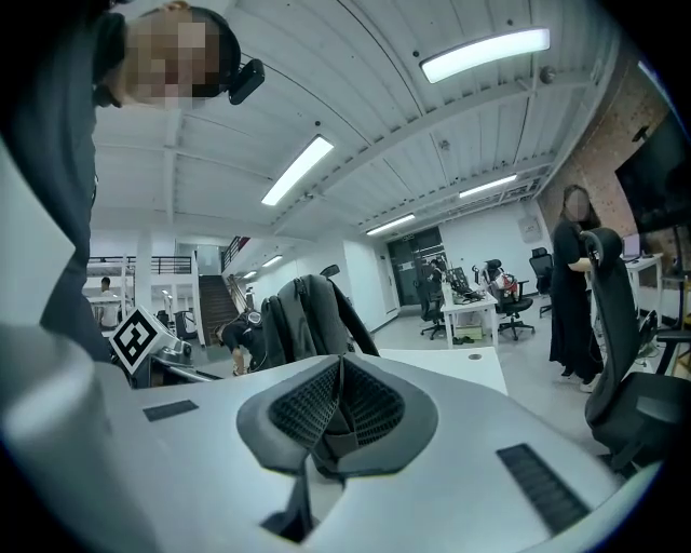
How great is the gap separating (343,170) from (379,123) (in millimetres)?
804

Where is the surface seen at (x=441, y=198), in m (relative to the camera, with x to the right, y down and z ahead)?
(2.177, -1.651, 3.085)

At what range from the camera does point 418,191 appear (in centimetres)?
311.6

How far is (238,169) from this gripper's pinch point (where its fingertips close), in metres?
2.594

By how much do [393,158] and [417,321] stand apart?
3.839m

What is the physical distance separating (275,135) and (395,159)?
1.723 meters

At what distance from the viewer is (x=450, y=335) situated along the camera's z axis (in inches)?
61.86

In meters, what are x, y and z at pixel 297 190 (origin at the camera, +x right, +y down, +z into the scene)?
(-0.754, -1.402, 2.548)

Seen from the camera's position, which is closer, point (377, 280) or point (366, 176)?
point (366, 176)

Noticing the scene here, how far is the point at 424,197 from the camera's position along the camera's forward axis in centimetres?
330.2

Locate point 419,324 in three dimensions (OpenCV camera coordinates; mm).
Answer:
(1924, 1276, 3736)

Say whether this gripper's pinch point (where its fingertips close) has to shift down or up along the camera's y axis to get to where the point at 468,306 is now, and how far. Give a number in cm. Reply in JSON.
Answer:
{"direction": "down", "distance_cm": 29.6}

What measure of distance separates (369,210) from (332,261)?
1566 mm

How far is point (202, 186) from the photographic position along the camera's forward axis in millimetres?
1794

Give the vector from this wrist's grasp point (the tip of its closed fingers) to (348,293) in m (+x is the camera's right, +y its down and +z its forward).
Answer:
(0.152, 0.414, 3.674)

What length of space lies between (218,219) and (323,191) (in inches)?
85.22

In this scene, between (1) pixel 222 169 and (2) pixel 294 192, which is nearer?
(1) pixel 222 169

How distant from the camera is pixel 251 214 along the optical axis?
115.12 inches

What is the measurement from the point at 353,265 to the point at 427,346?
2.401 metres

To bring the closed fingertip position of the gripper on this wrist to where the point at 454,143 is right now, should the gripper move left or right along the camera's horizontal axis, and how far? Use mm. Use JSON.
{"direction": "right", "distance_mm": 1673}

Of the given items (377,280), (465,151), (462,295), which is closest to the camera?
(462,295)

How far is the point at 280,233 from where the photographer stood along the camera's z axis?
373.5 centimetres

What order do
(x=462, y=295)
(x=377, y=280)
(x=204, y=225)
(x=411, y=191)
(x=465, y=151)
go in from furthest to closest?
(x=377, y=280)
(x=411, y=191)
(x=204, y=225)
(x=465, y=151)
(x=462, y=295)

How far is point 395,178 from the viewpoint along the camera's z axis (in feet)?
8.613

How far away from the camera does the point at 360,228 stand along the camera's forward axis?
4.502 m

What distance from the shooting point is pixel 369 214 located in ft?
12.895

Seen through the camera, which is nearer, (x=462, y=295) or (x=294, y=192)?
(x=462, y=295)
